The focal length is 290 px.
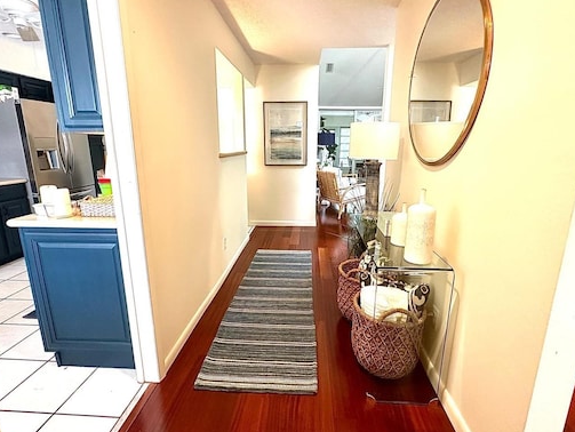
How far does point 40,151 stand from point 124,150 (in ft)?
9.90

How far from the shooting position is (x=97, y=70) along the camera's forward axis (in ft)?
4.29

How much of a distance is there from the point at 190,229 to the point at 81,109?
928 millimetres

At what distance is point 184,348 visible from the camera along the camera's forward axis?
75.7 inches

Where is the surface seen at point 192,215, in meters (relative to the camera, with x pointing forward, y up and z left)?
(2.10, 0.01, 0.68)

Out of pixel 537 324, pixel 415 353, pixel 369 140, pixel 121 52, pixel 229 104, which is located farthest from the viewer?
pixel 229 104

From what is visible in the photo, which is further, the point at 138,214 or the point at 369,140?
the point at 369,140

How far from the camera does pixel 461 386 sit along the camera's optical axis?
1.31 meters

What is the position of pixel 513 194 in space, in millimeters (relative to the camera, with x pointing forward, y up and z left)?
(987, 75, -794)

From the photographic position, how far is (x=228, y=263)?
3.04 m

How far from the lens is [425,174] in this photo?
1.75m

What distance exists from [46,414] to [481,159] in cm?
238

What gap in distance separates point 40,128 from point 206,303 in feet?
9.94

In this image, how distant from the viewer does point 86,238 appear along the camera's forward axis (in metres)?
1.59

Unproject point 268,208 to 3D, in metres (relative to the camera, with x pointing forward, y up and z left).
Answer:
(4.68, 0.13, 0.31)

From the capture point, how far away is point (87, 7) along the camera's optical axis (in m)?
1.33

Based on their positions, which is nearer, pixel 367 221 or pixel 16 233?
pixel 367 221

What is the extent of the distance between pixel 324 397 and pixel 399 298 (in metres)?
0.67

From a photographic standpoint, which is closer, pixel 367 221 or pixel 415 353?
pixel 415 353

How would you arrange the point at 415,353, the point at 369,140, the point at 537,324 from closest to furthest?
the point at 537,324 → the point at 415,353 → the point at 369,140

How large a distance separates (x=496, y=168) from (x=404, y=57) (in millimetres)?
1512

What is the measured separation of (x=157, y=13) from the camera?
1.55 m

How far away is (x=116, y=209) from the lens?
1437 millimetres
